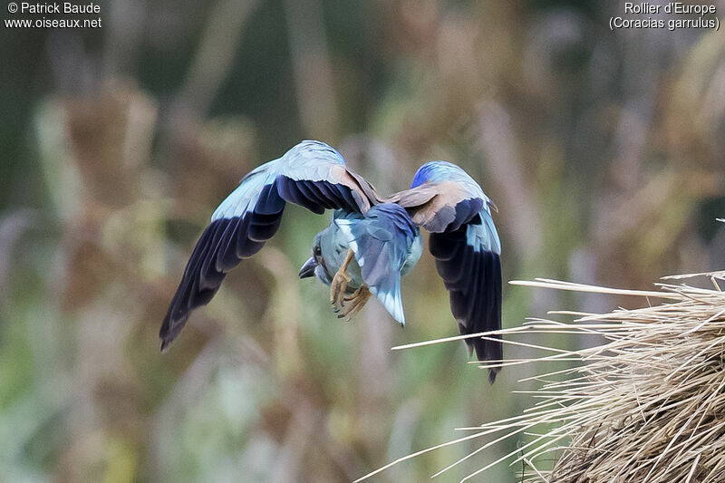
From where the picture was taken, the european roller located at (x=358, y=238) is about 90.8 cm away.
The actual distance between the spot at (x=198, y=296) and the spot at (x=721, y=414) is close to 39.6 cm.
Between the spot at (x=394, y=226) and the european roller located at (x=358, y=238), the distance is 2.9 cm.
The spot at (x=721, y=414) lies at roughly 84.3 cm from the camera.
The spot at (x=198, y=296) lies at roughly 93.7 cm from the camera.
